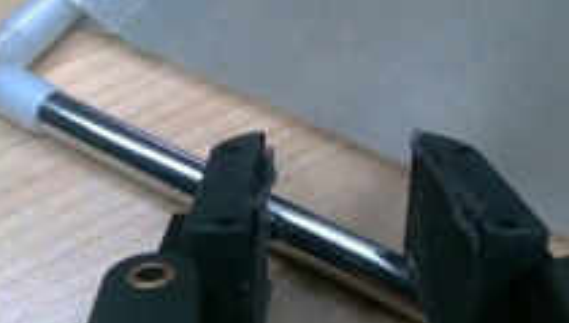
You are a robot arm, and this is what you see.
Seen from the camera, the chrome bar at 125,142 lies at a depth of 12 cm.
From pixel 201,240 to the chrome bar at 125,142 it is 6 cm.
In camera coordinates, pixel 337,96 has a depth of 14 cm.
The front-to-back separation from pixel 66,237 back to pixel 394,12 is 4 cm.
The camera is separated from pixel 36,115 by 13 cm.
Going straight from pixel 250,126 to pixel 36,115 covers 5 cm.
